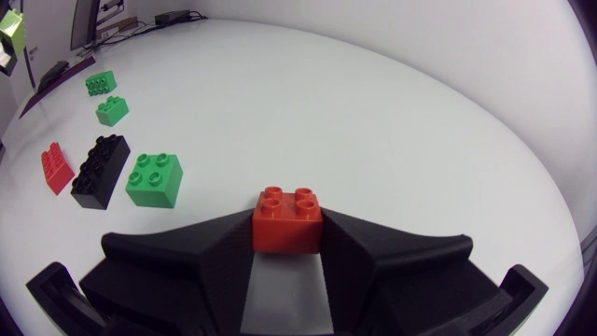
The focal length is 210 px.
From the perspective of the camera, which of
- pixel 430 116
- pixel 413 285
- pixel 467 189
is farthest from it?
pixel 430 116

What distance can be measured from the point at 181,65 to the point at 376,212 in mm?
350

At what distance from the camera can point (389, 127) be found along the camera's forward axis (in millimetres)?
205

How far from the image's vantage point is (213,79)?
257 millimetres

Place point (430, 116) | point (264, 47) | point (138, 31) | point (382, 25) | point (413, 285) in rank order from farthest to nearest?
point (138, 31) → point (382, 25) → point (264, 47) → point (430, 116) → point (413, 285)

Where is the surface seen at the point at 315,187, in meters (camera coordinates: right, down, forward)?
(0.017, 0.021, 0.144)

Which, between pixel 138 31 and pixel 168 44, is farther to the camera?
pixel 138 31

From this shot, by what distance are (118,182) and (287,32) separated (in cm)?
53.7

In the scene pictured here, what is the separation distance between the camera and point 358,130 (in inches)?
7.77

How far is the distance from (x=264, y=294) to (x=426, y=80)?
0.452 metres

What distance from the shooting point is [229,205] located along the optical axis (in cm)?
12.8

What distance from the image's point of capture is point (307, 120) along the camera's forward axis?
200 millimetres

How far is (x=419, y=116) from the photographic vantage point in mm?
236

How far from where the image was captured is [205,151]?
0.160 m

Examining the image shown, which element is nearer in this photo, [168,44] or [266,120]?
[266,120]

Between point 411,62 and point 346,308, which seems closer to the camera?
point 346,308

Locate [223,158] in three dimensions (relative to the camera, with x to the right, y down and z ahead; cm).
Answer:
(-5.1, 0.1, 15.6)

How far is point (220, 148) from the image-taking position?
6.48 inches

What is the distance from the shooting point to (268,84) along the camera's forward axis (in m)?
0.252

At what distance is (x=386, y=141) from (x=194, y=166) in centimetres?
17.0

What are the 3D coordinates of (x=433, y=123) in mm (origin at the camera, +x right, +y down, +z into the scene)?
(186, -43, 227)

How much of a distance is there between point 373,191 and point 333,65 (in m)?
0.250

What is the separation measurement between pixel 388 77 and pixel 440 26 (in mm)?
229
